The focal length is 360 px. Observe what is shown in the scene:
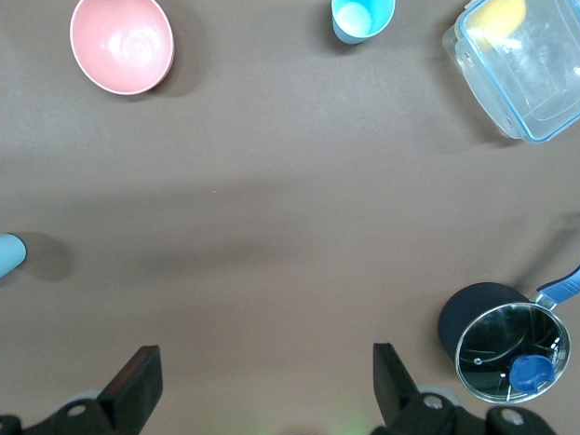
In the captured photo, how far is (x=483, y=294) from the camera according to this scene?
1.867 ft

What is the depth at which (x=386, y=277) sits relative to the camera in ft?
1.977

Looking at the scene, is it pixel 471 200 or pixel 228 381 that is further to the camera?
pixel 228 381

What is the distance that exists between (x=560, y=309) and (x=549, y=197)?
0.204m

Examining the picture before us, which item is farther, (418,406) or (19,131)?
(19,131)

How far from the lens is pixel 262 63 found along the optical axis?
0.524 m

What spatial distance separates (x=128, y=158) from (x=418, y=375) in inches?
24.52

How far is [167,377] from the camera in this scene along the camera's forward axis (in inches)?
25.94

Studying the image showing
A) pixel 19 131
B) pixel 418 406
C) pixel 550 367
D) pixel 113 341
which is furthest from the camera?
pixel 113 341

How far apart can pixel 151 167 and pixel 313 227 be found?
0.273m

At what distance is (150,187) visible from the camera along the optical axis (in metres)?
0.572

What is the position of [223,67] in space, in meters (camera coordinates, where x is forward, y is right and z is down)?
(0.526, -0.097, -0.220)

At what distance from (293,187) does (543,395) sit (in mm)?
599

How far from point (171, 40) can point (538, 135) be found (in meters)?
0.510

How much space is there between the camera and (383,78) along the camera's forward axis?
1.726 ft

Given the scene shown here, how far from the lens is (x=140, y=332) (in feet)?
2.088

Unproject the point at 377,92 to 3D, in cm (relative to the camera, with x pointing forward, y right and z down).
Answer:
(53.1, 13.0, -18.5)

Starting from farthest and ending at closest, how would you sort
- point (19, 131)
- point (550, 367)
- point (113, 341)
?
1. point (113, 341)
2. point (19, 131)
3. point (550, 367)

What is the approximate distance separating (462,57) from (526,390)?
48.6 cm

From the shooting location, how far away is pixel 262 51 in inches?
20.47

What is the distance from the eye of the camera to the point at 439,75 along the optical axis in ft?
1.718

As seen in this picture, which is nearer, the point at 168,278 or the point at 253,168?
the point at 253,168

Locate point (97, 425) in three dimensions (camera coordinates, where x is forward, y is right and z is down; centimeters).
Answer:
(9.6, -5.2, 5.6)
